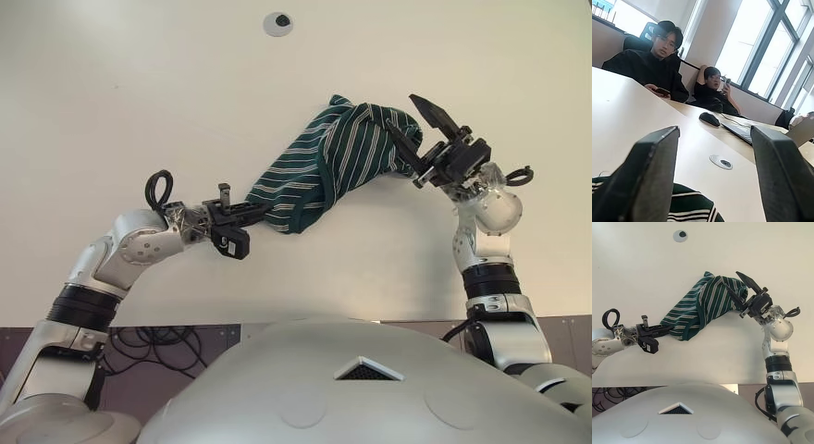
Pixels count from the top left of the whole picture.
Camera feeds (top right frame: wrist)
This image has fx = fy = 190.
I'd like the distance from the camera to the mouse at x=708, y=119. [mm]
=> 875
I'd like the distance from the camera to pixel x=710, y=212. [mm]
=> 196
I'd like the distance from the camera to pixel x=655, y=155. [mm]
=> 69
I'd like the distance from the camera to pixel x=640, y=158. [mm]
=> 66
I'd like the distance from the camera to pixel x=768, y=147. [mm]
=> 73
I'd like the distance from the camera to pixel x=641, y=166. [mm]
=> 63
